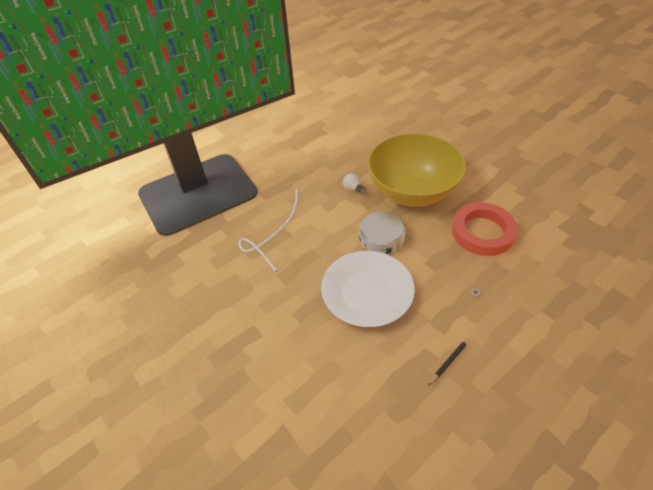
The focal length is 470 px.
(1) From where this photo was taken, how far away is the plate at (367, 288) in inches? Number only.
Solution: 31.6
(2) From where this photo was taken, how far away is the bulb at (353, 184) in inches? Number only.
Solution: 37.2
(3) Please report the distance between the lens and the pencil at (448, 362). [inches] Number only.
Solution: 27.7
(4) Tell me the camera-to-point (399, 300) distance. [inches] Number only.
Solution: 30.6
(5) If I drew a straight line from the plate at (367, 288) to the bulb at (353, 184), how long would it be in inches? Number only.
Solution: 9.6
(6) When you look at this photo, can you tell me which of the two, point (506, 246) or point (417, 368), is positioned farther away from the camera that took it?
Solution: point (506, 246)
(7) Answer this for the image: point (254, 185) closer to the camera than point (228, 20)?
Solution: nope
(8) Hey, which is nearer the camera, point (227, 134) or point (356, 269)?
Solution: point (356, 269)
